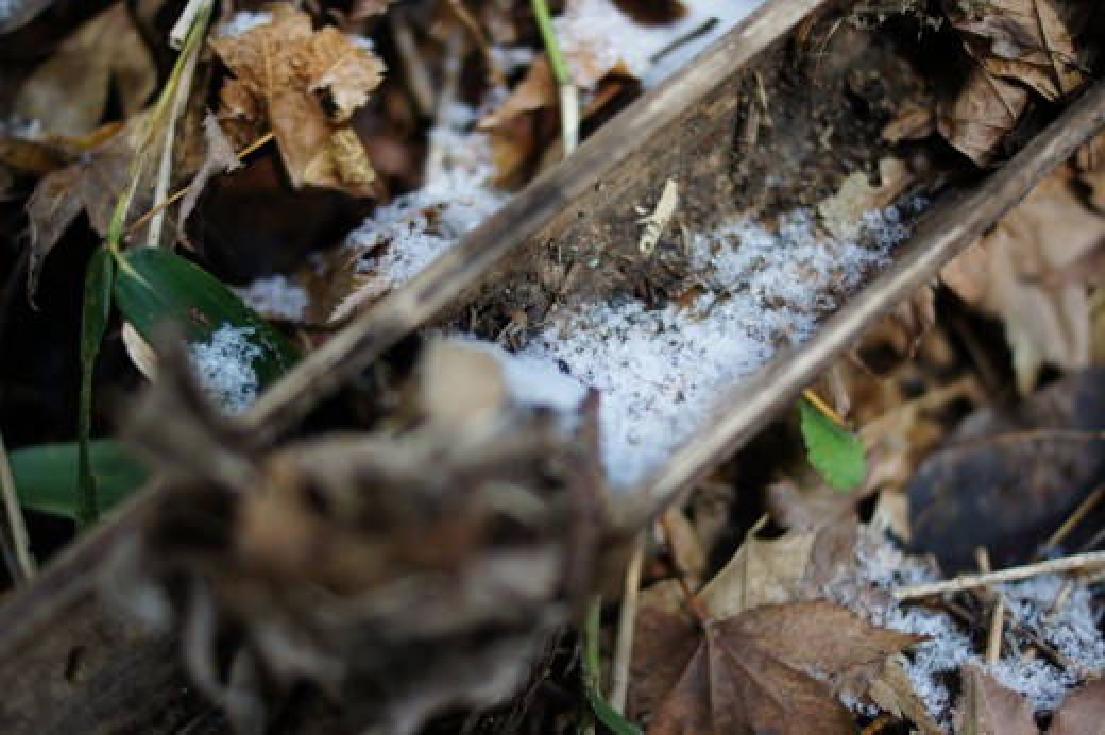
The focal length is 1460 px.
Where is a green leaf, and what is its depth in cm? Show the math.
Location: (88, 362)
Opposite edges: (81, 527), (100, 247)
Apparent span = √((100 - 81)² + (527 - 247)²) = 281 px
Actual span ≈ 8.7 cm
Distance from the camera = focal length × actual span / apparent span = 1460 × 8.7 / 281 = 45.2 cm
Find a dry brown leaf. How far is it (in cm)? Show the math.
Location: (302, 96)
Opposite edges: (256, 28), (368, 194)
Apparent span = √((368 - 256)² + (194 - 28)²) = 200 px
Actual span ≈ 6.7 cm
Distance from the camera = focal length × actual span / apparent span = 1460 × 6.7 / 200 = 48.9 cm
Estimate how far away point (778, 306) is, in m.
0.45
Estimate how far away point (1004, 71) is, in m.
0.47
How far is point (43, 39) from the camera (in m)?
0.54
